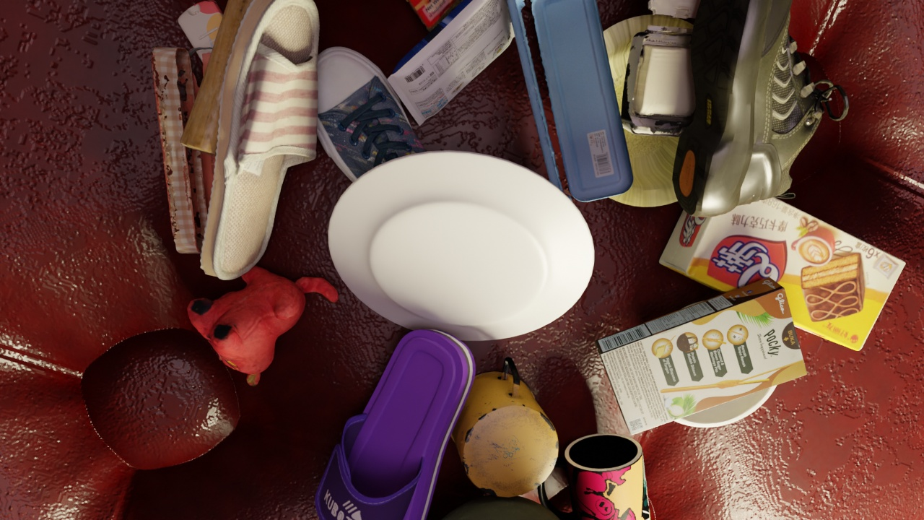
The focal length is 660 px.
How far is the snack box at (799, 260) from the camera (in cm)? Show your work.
Edge pixels: (680, 215), (883, 308)
Real size ≈ 23.9 cm
Size in pixels = √((883 − 680)² + (308 − 215)²) = 223 px
Depth = focal length × real size ÷ size in pixels = 660 × 23.9 ÷ 223 = 70.7 cm
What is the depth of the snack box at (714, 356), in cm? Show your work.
Edge pixels: (612, 389), (794, 326)
Real size ≈ 19.7 cm
Size in pixels = √((794 − 612)² + (389 − 326)²) = 193 px
Depth = focal length × real size ÷ size in pixels = 660 × 19.7 ÷ 193 = 67.4 cm
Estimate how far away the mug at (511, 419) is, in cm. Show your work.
Edge pixels: (474, 377), (541, 484)
Real size ≈ 12.8 cm
Size in pixels = √((541 − 474)² + (484 − 377)²) = 126 px
Depth = focal length × real size ÷ size in pixels = 660 × 12.8 ÷ 126 = 67.0 cm
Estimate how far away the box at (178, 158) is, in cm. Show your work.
Edge pixels: (174, 47), (199, 253)
Real size ≈ 18.7 cm
Size in pixels = √((199 − 174)² + (253 − 47)²) = 208 px
Depth = focal length × real size ÷ size in pixels = 660 × 18.7 ÷ 208 = 59.3 cm
